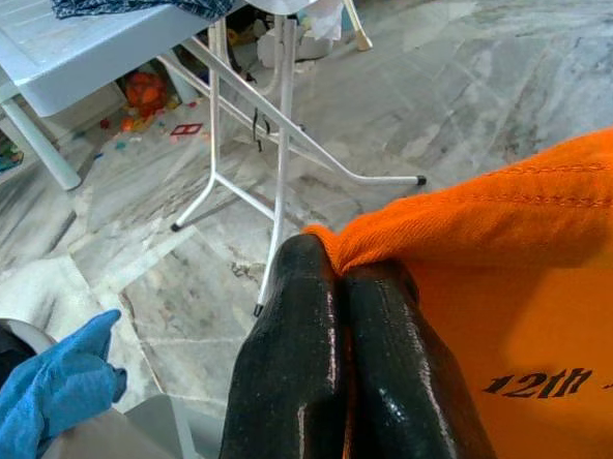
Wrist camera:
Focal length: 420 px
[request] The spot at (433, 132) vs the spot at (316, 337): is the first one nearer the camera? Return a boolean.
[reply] False
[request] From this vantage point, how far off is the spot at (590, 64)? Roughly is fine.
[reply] 1.3 metres.
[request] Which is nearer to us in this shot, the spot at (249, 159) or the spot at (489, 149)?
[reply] The spot at (489, 149).
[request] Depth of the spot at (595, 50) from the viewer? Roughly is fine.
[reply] 1.3 metres.
